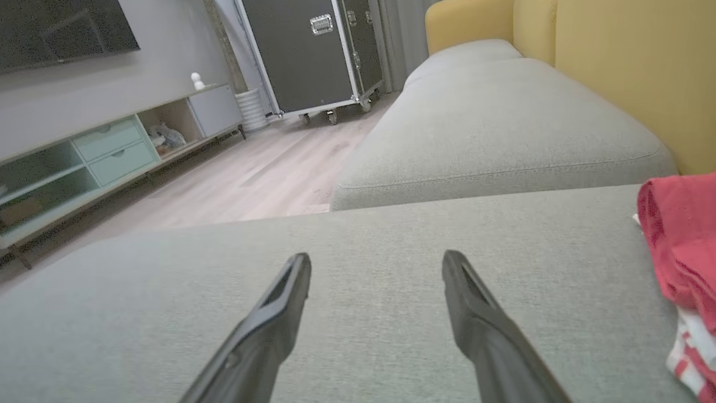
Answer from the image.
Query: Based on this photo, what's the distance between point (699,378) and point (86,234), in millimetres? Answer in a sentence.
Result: Point (699,378) and point (86,234) sit about 2325 millimetres from each other.
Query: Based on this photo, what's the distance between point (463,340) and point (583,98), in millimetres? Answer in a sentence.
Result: Point (463,340) and point (583,98) sit about 741 millimetres from each other.
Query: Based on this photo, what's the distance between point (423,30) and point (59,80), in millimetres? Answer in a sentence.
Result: Point (423,30) and point (59,80) sit about 2808 millimetres from each other.
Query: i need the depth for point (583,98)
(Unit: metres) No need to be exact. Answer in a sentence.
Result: Point (583,98) has a depth from the camera of 0.64 metres.
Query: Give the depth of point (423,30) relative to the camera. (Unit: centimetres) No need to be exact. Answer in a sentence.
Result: From where the picture was taken, point (423,30) is about 319 centimetres away.
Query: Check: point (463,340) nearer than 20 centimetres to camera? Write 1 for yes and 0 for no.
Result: 1
